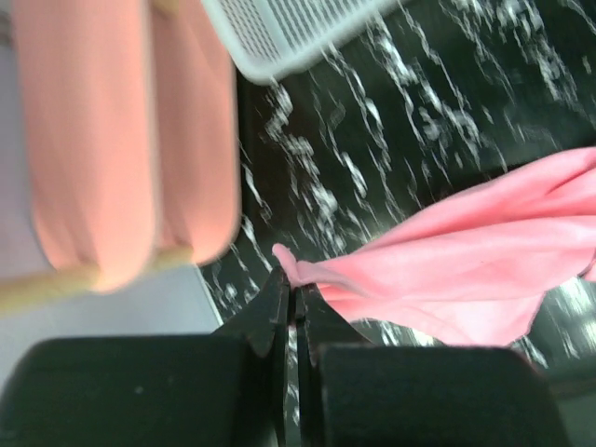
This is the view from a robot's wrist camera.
Input: Quick one: how much further out is the surface at column 398, row 66 than the surface at column 148, row 36, in inches?
Output: 3.7
Input: Quick one: how much further out is the surface at column 345, row 50 than the surface at column 96, row 100, in inches?
Output: 3.8
Input: Looking at this photo, what's the depth of the surface at column 369, row 196, in inches?
Output: 18.7
